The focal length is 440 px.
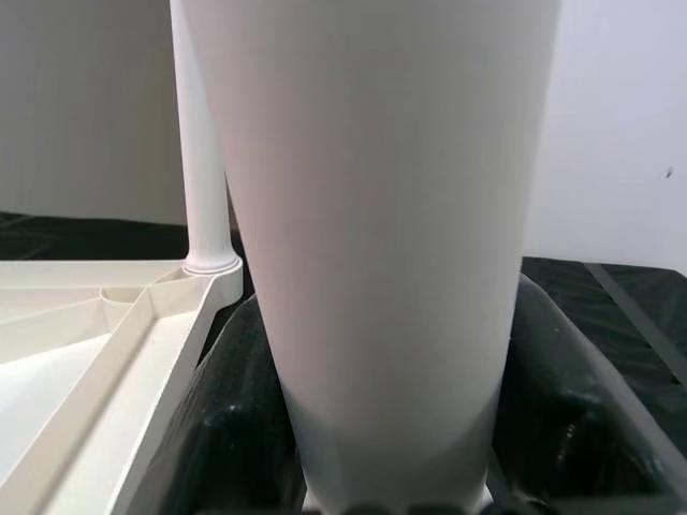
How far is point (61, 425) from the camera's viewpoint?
0.22 meters

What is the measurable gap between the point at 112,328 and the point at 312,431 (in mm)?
301

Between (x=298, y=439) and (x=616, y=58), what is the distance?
50.1cm

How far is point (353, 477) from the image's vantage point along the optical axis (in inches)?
2.46

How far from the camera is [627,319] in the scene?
406mm

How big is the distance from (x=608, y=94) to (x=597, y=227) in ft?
0.45

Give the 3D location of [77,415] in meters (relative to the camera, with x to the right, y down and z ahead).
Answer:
(-0.140, 0.086, 0.227)

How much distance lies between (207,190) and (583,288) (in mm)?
387

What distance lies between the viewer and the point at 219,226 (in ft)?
1.31

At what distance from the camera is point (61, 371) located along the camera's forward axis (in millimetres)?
266

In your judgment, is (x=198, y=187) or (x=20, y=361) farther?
(x=198, y=187)

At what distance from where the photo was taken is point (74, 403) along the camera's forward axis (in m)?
0.23

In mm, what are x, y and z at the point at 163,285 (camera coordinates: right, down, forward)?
(-144, 27, 345)

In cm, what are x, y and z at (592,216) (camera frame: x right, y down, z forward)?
(26.7, -3.8, 47.1)

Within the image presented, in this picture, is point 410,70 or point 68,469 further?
point 68,469

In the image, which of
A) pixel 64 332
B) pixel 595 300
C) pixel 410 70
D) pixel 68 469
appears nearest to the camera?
pixel 410 70

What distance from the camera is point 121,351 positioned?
28.0 cm

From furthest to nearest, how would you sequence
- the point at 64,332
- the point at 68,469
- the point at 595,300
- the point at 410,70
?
the point at 595,300
the point at 64,332
the point at 68,469
the point at 410,70

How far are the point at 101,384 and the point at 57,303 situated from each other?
0.363ft

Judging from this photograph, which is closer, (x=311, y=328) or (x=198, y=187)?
(x=311, y=328)

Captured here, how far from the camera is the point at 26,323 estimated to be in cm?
29.8

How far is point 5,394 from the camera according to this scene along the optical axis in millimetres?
244
